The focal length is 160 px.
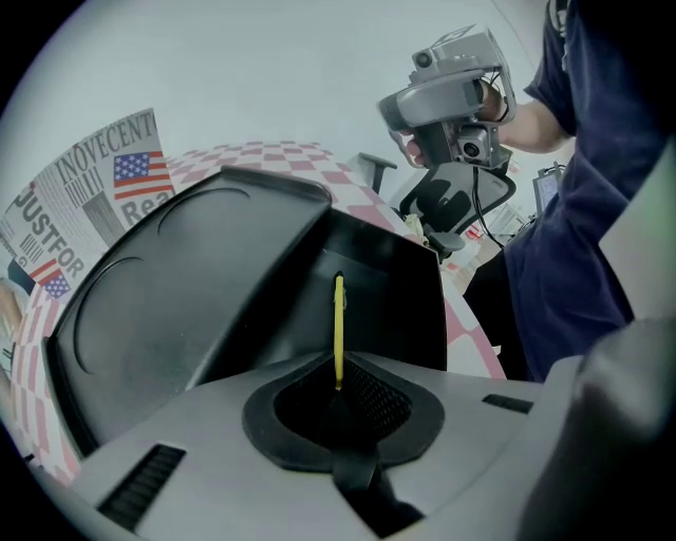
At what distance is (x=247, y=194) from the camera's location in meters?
0.128

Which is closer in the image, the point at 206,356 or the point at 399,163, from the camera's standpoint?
the point at 206,356

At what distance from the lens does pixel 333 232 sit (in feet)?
0.542

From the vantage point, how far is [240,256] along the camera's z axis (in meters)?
0.089

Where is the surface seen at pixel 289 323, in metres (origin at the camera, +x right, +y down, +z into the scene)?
(-0.042, 0.045, 0.131)

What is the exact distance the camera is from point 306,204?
0.431ft

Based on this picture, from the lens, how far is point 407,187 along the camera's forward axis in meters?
0.987

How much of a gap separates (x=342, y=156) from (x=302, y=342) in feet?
2.922

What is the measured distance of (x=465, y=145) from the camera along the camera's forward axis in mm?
121

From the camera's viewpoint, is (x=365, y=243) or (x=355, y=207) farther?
(x=355, y=207)

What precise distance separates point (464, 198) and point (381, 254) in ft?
3.112

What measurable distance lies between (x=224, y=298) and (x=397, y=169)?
3.661 ft

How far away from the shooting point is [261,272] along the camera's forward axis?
8.6cm

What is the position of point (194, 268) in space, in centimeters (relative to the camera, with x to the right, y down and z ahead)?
(-8.5, -0.2, 7.6)

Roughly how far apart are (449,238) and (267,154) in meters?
0.712

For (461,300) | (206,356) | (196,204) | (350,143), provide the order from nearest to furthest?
(206,356)
(196,204)
(461,300)
(350,143)

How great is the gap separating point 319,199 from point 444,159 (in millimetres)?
153

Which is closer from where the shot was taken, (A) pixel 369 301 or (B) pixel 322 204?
(B) pixel 322 204

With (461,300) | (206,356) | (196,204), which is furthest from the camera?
(461,300)

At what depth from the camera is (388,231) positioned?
5.78 inches

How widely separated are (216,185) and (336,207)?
0.610 feet

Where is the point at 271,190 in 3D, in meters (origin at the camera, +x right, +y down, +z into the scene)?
(-0.064, -0.078, 0.137)

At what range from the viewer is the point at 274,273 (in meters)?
0.090
